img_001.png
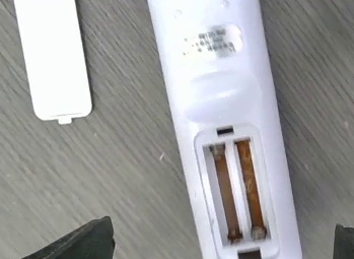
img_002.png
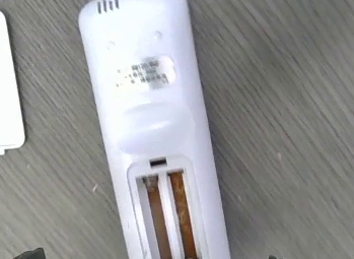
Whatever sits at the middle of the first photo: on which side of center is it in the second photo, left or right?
Left
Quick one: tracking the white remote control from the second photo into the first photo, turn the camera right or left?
Right
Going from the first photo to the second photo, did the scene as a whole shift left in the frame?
Yes
